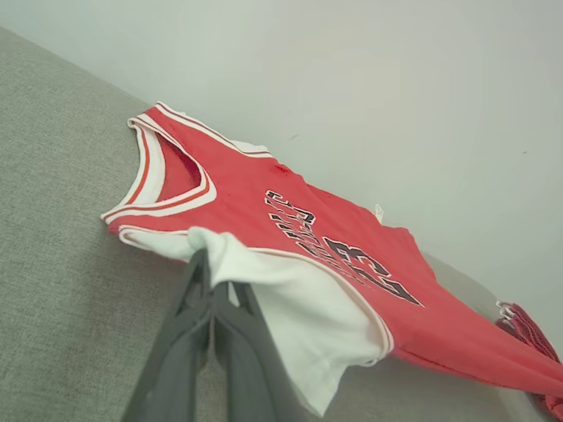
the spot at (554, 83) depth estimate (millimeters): 691
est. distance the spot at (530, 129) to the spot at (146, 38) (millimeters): 668
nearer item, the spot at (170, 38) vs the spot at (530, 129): spot at (170, 38)
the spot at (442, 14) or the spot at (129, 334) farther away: spot at (442, 14)
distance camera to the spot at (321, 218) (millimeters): 422
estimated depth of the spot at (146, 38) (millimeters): 529
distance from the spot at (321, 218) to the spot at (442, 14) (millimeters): 385
